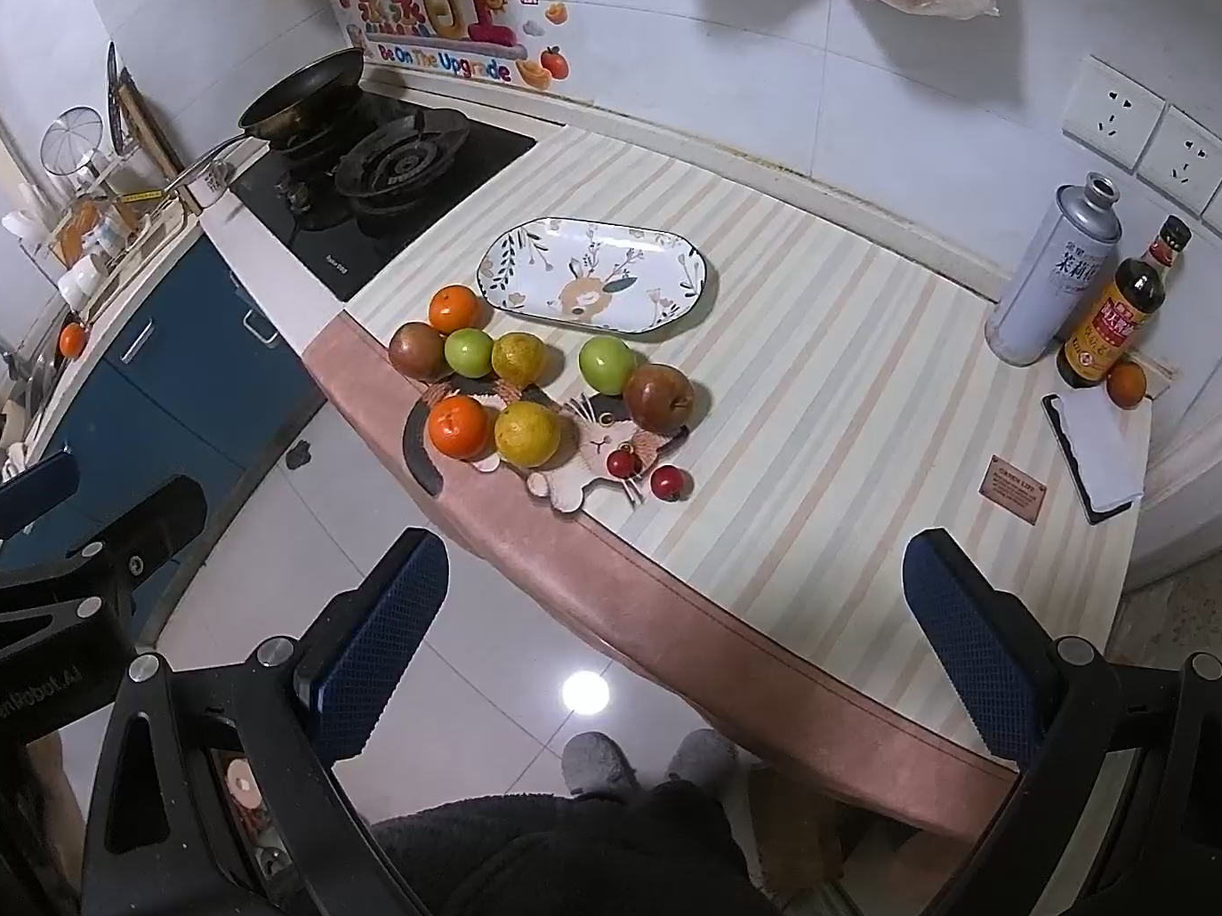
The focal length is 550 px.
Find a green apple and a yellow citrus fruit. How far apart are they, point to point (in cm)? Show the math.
Green apple: pixel (606, 363), depth ≈ 53.0 cm
Yellow citrus fruit: pixel (527, 431), depth ≈ 48.5 cm
Difference across the image ≈ 9.2 cm
Depth difference = 53.0 − 48.5 = 4.5 cm
Straight-line distance = √(difference across the image² + depth difference²) = √(9.2² + 4.5²) = 10.2 cm
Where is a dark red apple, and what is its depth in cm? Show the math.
Location: (656, 391)
Edges: (623, 398), (694, 398)
Span in pixels = 694 − 623 = 71 px
Actual span ≈ 6.5 cm
Depth = focal length × actual span / span in pixels = 550 × 6.5 / 71 = 50.4 cm
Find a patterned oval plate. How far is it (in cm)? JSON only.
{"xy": [591, 275], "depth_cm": 64.5}
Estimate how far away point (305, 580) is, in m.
1.198
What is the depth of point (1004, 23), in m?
0.363
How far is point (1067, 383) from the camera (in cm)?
53.8
